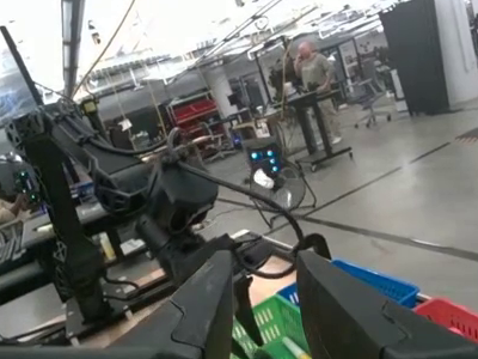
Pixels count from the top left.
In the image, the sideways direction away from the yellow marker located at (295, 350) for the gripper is left.
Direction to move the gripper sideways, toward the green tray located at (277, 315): right.
